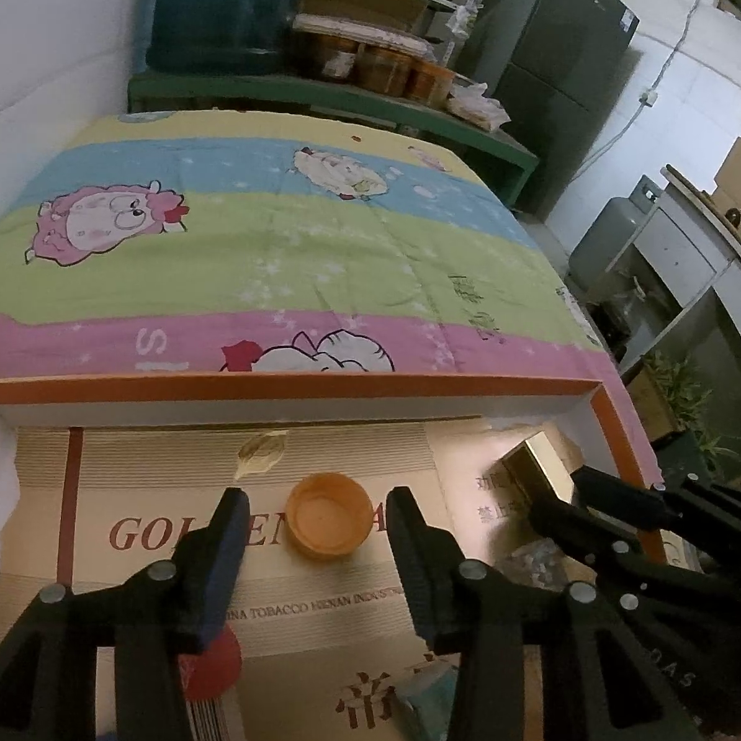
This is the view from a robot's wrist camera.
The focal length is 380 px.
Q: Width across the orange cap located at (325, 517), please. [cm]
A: 3.1
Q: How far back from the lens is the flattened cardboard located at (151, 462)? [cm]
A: 13.1
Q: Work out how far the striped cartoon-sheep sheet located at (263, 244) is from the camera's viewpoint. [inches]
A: 8.5
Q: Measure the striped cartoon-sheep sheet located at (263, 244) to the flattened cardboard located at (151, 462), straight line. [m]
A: 0.147
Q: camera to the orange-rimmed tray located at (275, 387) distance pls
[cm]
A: 13.2
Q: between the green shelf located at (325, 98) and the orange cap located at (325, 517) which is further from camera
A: green shelf
